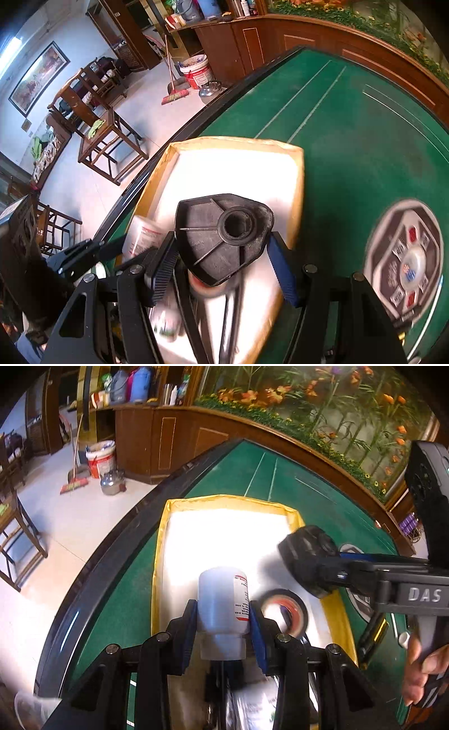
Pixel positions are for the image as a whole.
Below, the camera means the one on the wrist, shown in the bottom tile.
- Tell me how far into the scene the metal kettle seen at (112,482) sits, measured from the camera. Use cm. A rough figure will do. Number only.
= 112
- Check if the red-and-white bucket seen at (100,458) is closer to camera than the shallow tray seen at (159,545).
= No.
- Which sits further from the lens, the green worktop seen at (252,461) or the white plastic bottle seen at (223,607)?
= green worktop
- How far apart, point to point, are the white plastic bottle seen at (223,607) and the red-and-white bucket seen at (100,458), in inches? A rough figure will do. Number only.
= 69
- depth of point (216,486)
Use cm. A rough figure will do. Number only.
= 29
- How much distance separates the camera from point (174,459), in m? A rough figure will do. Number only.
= 1.24
